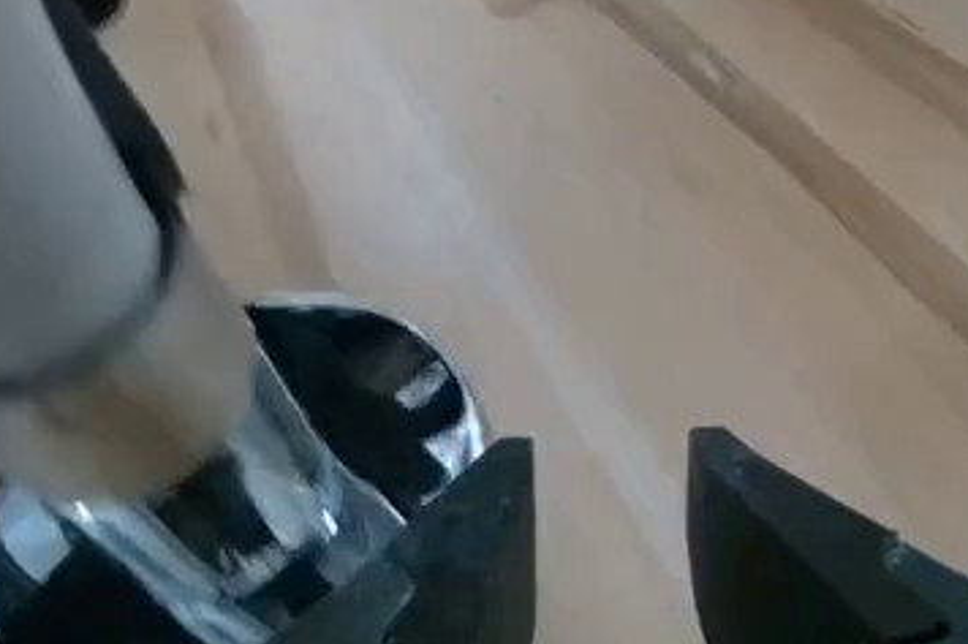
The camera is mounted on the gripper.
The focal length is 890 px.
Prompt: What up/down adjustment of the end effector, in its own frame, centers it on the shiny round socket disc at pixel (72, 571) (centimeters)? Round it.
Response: Down 4 cm

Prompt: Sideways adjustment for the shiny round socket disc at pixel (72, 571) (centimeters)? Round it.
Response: Left 9 cm

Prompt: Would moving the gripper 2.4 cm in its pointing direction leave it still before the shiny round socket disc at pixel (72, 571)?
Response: Yes

